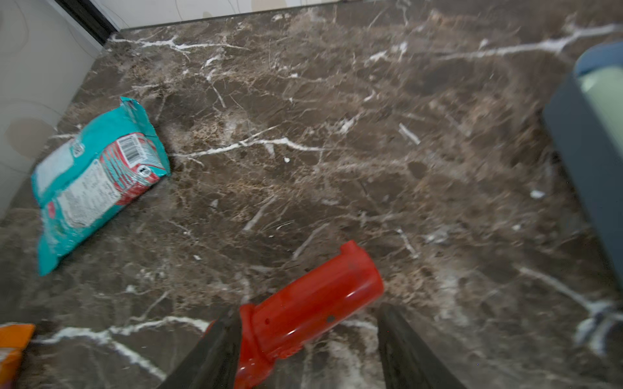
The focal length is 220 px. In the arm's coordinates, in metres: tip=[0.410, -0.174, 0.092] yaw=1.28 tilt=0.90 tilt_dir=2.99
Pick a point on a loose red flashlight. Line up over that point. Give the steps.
Loose red flashlight: pixel (320, 296)
Where the gripper would land: (321, 311)
Offset right in the picture ~ 0.000 m
Offset up in the picture ~ 0.007 m
Picture right, in the arm's axes = (cos(yaw), sin(yaw)) = (cos(1.28), sin(1.28)) = (0.287, 0.958)
Picture up, in the arm's axes = (-sin(yaw), cos(yaw)) = (-0.958, 0.287)
Move = offset right * picture right + offset up * picture up = 0.000 * (0.287, 0.958) + 0.007 * (-0.958, 0.287) = (-0.007, 0.002) m
Goal = tip + move = (0.410, -0.174) + (-0.007, 0.002) = (0.403, -0.172) m
Length of the move = sqrt((-0.007)**2 + 0.002**2) = 0.007 m
Already lined up (within 0.02 m)? 0.007 < 0.02, so yes
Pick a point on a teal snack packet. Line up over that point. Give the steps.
Teal snack packet: pixel (97, 182)
Where the gripper would land: (321, 311)
Offset right in the picture ~ -0.228 m
Offset up in the picture ~ 0.108 m
Picture right, in the arm's axes = (cos(yaw), sin(yaw)) = (cos(1.28), sin(1.28)) = (0.287, 0.958)
Picture up, in the arm's axes = (-sin(yaw), cos(yaw)) = (-0.958, 0.287)
Move = offset right * picture right + offset up * picture up = -0.228 * (0.287, 0.958) + 0.108 * (-0.958, 0.287) = (-0.169, -0.187) m
Goal = tip + move = (0.410, -0.174) + (-0.169, -0.187) = (0.241, -0.361) m
Length of the move = sqrt((-0.169)**2 + (-0.187)**2) = 0.252 m
Already lined up (within 0.02 m)? 0.252 >= 0.02, so no
